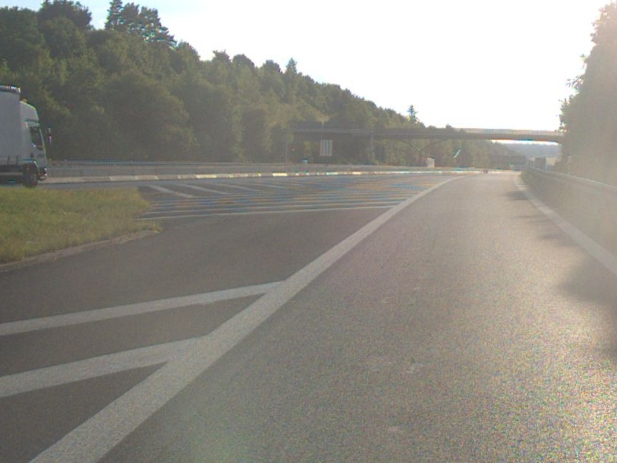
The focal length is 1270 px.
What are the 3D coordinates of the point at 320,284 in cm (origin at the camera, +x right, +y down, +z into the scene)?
(13, 55, 1400)

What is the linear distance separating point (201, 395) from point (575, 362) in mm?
2755

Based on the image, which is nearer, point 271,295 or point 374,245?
point 271,295

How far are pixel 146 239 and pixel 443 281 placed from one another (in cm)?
780

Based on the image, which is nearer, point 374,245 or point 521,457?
point 521,457

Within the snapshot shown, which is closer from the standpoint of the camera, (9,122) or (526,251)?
(526,251)

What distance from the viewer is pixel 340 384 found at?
814 cm

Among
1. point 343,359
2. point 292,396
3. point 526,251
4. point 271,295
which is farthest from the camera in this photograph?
point 526,251

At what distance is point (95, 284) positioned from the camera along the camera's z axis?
1419 cm

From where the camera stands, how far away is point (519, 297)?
1285 centimetres

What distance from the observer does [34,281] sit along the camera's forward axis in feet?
47.6

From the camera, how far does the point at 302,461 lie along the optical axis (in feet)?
20.7

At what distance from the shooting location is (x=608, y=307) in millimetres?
12004

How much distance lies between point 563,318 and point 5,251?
7.52 metres

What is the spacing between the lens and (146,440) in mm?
6814

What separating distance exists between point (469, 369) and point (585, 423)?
1.88 meters

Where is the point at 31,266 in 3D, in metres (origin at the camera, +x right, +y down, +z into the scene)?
(-3.41, 0.40, 16.39)

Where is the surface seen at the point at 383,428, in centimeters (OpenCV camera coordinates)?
(41, 100, 688)

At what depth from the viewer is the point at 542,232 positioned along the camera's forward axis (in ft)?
76.8

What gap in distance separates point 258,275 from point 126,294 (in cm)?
220

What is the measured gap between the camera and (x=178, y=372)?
8.66 m

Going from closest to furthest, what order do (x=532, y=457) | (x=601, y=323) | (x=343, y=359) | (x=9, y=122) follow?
1. (x=532, y=457)
2. (x=343, y=359)
3. (x=601, y=323)
4. (x=9, y=122)

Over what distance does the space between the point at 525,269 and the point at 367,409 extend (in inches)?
349
